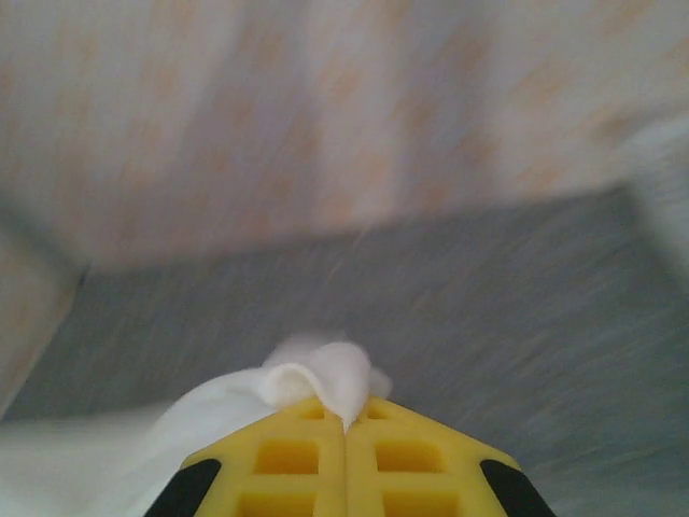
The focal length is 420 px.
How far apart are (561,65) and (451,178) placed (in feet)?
0.589

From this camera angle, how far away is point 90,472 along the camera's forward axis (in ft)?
1.657

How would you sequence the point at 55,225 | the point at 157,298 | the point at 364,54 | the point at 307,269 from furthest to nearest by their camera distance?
the point at 55,225 → the point at 157,298 → the point at 307,269 → the point at 364,54

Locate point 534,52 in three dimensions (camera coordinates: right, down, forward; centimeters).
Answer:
(19.2, -21.0, 43.2)

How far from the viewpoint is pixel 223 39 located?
1.518 ft

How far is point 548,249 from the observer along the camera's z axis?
513mm

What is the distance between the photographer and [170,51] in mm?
480

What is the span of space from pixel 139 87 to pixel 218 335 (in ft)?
1.111

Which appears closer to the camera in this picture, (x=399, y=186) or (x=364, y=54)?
(x=364, y=54)

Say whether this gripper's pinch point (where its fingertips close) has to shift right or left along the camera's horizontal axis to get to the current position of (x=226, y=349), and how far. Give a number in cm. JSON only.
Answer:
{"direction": "left", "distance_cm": 16.7}

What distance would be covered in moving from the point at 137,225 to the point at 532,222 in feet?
2.053

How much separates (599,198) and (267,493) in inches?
23.42

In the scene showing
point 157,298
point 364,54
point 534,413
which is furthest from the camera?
point 157,298

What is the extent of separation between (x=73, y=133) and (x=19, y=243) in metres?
0.302

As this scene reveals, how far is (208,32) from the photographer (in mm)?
459

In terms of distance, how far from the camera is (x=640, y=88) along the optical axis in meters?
0.447

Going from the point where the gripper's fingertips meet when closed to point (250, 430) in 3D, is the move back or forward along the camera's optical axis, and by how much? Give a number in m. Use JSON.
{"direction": "back", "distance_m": 0.020}

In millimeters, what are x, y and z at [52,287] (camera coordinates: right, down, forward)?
(-577, 62, 810)

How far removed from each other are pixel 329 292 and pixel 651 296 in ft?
1.220

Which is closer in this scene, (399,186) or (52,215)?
(399,186)

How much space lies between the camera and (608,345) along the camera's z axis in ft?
1.367

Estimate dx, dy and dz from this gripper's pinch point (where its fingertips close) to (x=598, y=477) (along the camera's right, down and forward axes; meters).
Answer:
(0.209, 0.152, 0.257)

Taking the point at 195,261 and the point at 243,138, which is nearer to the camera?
the point at 243,138

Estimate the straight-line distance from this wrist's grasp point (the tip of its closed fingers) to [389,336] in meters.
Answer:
0.419

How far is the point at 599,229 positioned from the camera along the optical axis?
508mm

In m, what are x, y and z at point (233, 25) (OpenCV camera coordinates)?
(-0.125, -0.247, 0.449)

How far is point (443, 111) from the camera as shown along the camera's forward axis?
1.621 ft
